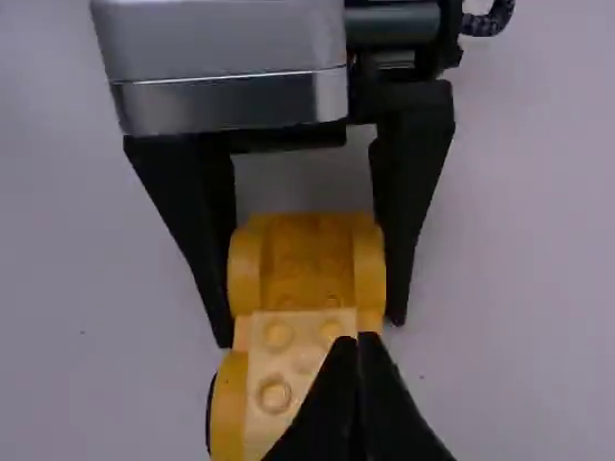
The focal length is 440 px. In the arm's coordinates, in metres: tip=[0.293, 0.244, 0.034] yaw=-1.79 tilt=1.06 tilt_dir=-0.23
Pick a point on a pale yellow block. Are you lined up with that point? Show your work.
Pale yellow block: pixel (278, 373)
Going straight down, the gripper lands at: (357, 415)
Error right in the image ≈ -0.024 m
Error up in the image ≈ 0.007 m
Image right, in the arm's axes = (cos(yaw), sin(yaw)) = (cos(-1.79), sin(-1.79)) = (-0.217, -0.976)
Image up, in the arm's axes = (-sin(yaw), cos(yaw)) = (0.976, -0.217)
Move = error right · image right + error up · image up = -0.024 · (-0.217, -0.976) + 0.007 · (0.976, -0.217) = (0.012, 0.022) m
Goal = tip + move = (0.293, 0.244) + (0.012, 0.022) = (0.305, 0.266) m
Distance to move = √(0.012² + 0.022²) = 0.025 m
Lined up (within 0.02 m)? 0.025 ≥ 0.02, so no
